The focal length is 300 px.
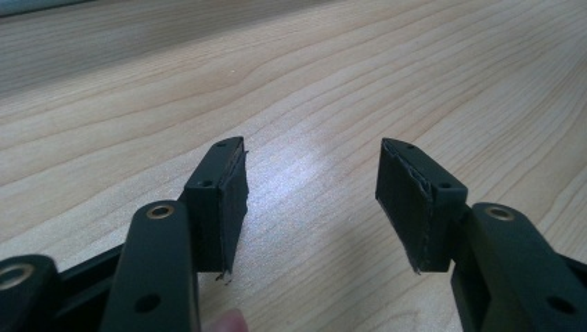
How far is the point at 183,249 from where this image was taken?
0.059 m

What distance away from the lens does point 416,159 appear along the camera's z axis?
86 mm

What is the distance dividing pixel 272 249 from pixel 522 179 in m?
0.136

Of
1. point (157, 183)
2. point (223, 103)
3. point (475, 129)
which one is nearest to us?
point (157, 183)

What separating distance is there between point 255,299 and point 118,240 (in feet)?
0.166

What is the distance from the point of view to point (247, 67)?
149 millimetres

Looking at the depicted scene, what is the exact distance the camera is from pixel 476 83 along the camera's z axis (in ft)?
0.603

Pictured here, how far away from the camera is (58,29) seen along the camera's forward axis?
13.5cm

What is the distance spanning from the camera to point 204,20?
0.158 m

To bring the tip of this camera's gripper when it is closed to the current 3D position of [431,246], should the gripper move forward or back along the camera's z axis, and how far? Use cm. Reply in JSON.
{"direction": "back", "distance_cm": 3.2}

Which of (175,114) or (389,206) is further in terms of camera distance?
(175,114)

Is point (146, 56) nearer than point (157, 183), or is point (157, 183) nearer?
point (157, 183)

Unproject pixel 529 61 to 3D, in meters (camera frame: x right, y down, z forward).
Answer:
(0.165, -0.073, 0.208)

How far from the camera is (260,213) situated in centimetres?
11.6

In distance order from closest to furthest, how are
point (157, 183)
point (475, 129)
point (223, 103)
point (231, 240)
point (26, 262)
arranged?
1. point (26, 262)
2. point (231, 240)
3. point (157, 183)
4. point (223, 103)
5. point (475, 129)

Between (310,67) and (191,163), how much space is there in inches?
3.23

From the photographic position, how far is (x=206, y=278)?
0.334 feet

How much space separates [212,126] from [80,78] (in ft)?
0.193

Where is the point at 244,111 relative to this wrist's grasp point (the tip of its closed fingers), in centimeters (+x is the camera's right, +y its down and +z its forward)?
(-2.7, -2.0, 2.9)

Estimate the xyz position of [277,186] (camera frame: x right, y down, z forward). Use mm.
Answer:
(-7, 8, 123)

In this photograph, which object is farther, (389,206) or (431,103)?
(431,103)

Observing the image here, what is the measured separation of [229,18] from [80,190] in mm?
113

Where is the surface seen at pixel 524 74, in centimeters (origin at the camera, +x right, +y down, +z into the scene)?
(15.5, -6.2, 20.0)

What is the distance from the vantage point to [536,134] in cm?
17.3

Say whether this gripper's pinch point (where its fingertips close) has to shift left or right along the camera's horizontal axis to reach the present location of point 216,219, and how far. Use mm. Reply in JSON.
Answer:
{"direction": "left", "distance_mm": 24}

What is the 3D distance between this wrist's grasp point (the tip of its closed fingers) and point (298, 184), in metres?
0.022

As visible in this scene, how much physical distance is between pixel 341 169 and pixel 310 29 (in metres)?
0.091
